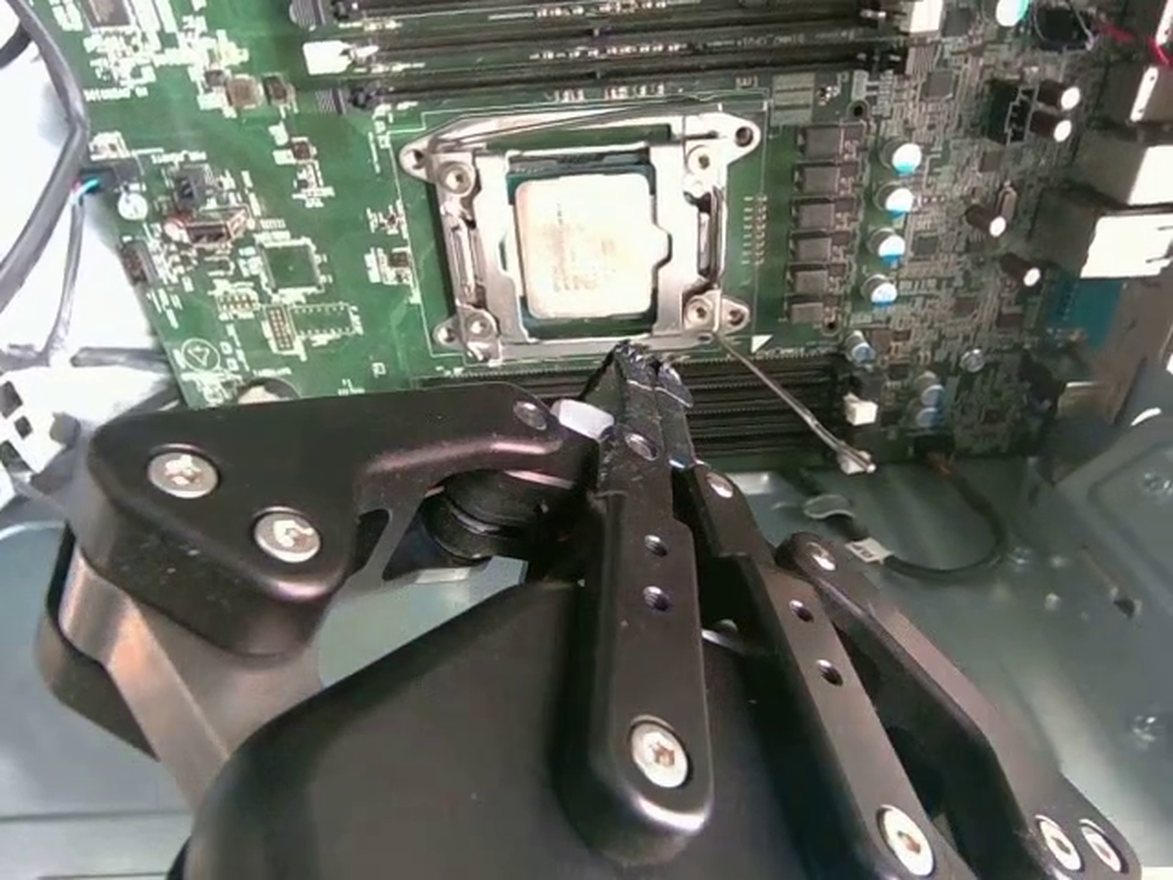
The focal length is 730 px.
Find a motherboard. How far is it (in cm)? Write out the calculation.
Pixel: (363, 193)
Endpoints: (118, 229), (1153, 229)
Span in the image = 1153 - 118 = 1035 px
Real span: about 29.5 cm
Depth = focal length * real span / span in the image = 730 * 29.5 / 1035 = 20.8 cm
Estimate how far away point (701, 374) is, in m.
0.247
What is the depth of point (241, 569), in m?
0.064
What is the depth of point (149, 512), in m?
0.065
